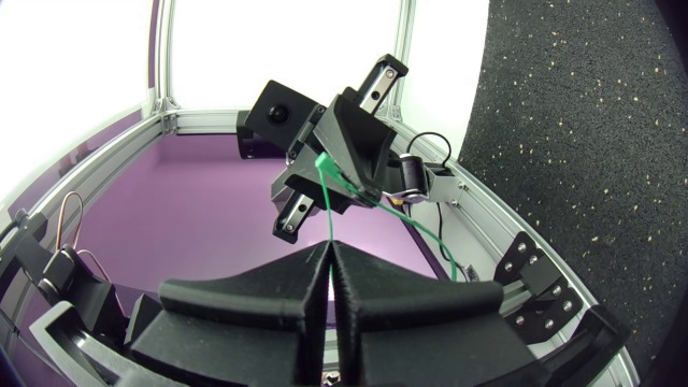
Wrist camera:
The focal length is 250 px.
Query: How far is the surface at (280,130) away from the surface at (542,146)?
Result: About 35.5cm, straight-line.
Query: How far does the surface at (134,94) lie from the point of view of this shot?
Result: Approximately 47.9cm.
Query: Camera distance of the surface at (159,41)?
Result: Around 50.2cm.
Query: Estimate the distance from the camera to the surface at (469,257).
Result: Its depth is about 42.2cm.
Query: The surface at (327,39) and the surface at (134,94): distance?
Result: It's about 59.0cm.
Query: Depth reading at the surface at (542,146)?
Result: Looks like 25.9cm.
